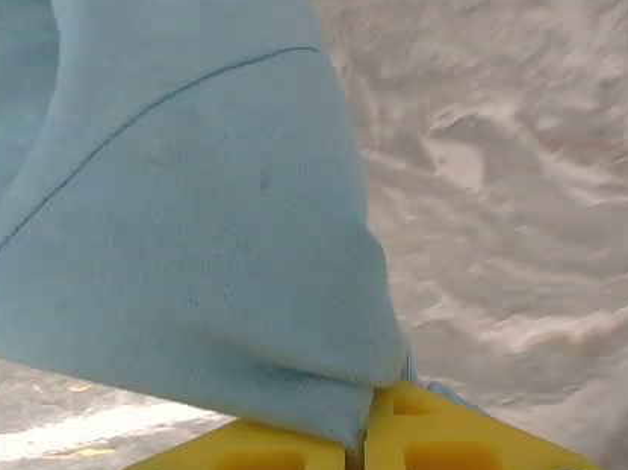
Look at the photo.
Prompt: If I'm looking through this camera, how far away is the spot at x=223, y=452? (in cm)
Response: About 7.4cm

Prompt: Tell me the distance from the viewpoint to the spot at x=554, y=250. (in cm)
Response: About 28.2cm

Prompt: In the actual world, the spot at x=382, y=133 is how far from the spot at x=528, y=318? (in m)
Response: About 0.116m

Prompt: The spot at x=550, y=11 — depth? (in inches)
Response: About 10.4in

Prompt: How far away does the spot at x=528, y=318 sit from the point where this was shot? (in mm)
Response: About 285mm

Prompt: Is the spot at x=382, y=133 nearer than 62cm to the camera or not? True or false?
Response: True

